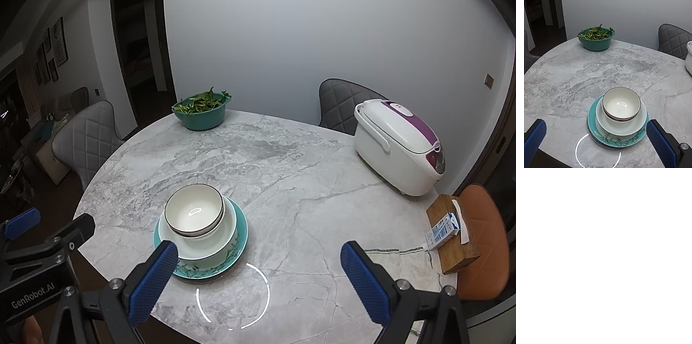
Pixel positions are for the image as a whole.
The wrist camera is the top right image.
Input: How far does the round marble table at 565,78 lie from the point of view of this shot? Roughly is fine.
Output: 54 centimeters.
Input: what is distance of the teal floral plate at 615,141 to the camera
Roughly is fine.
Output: Estimated at 34 centimeters.
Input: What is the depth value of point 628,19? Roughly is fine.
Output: 101 centimeters from the camera.
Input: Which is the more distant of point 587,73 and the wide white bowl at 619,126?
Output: Probably point 587,73.
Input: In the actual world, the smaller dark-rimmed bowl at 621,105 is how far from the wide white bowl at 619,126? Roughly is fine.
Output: 6 centimeters
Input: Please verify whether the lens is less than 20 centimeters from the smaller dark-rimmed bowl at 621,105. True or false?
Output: false
